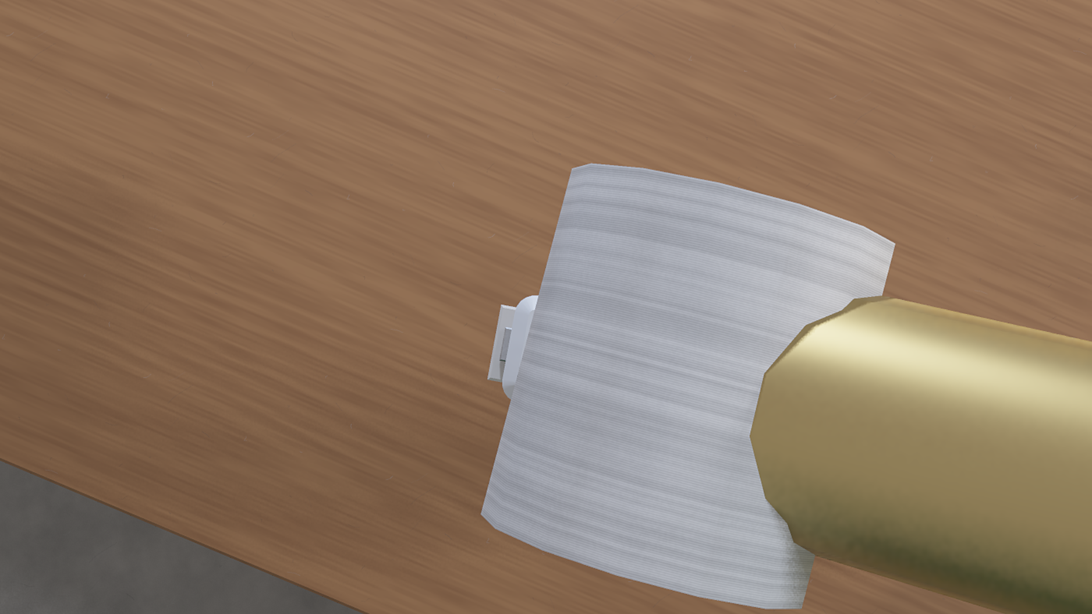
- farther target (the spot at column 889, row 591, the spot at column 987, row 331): the spot at column 889, row 591
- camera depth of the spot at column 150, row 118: 834 mm
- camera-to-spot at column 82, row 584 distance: 1426 mm
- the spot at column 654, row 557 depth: 292 mm
